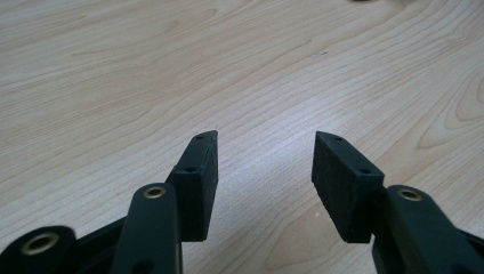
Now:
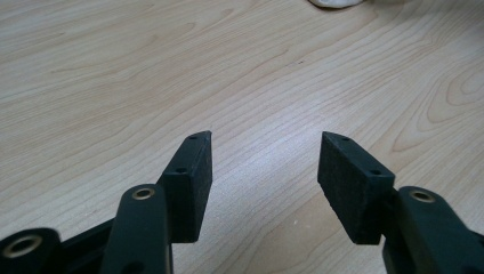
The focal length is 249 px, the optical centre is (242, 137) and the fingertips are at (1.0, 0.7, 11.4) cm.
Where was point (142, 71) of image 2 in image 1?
[163, 56]
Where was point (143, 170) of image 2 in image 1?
[164, 156]
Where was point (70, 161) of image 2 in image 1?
[92, 144]
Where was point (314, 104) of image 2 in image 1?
[338, 97]
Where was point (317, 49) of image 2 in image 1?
[342, 40]
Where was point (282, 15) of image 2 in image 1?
[306, 4]
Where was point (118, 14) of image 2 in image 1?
out of view
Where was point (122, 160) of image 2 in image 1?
[144, 145]
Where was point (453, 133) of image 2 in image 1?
out of view
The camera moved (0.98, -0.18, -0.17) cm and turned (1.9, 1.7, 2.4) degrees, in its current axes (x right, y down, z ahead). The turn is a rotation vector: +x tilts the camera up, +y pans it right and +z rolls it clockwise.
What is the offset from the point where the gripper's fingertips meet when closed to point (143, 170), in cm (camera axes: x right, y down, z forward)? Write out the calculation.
Match in image 1: (164, 156)
Lens distortion: small
With the camera's turn undone = (164, 156) rotated by (-1.9, -1.7, -2.4) degrees = (157, 168)
Parallax in x = 157 - 143 = 14 px
Pixels from centre = 157 - 242 = -85 px
Depth = (focal length · move right - pixels from centre · move ahead) / parallax = (249 · 0.98 - (-85) · (-0.17)) / 14 = (244.02 - 14.45) / 14 = 229.57 / 14 = 16.4 cm
Right of the camera = (x - centre x) · depth / focal length = (143 - 242) · 16.4 / 249 = -6.5 cm
Down from the camera = (y - centre y) · depth / focal length = (170 - 137) · 16.4 / 249 = 2.2 cm
Offset = (right, down, depth) - fingertips = (-6.5, 2.2, 16.4) - (1.0, 0.7, 11.4) = (-7.5, 1.5, 5.0) cm
Is that point where the fingertips would close? no
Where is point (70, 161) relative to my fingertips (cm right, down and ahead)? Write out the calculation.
Match in image 1: (92, 144)
Lens distortion: small, but the parallax is too slight for a reliable depth
Depth by eye ≈ 16.4 cm
Right of the camera ≈ -11.5 cm
Down from the camera ≈ 1.6 cm
Offset = (right, down, depth) - fingertips = (-11.5, 1.6, 16.4) - (1.0, 0.7, 11.4) = (-12.5, 0.9, 5.0) cm
Is that point where the fingertips would close? no
